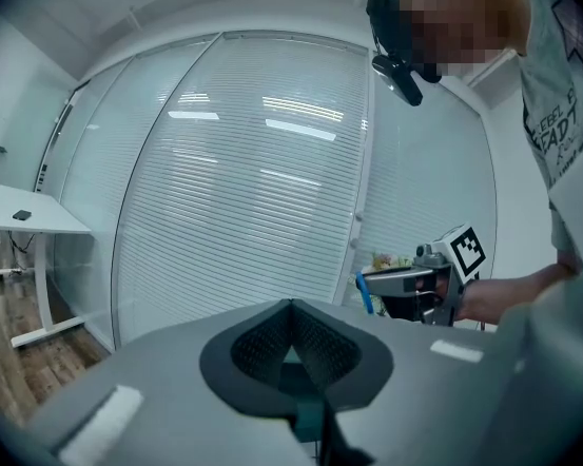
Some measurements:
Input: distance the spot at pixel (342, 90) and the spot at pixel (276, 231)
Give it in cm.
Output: ~78.7 centimeters
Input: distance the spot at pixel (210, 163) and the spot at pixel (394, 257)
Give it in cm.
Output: ~74.0 centimeters
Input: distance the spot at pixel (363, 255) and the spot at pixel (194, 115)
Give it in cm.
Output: ~101.6 centimeters
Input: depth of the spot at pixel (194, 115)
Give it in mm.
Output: ~597 millimeters
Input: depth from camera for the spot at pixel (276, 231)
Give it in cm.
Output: ~60.0 centimeters
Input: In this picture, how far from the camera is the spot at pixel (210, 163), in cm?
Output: ~59.7 centimeters
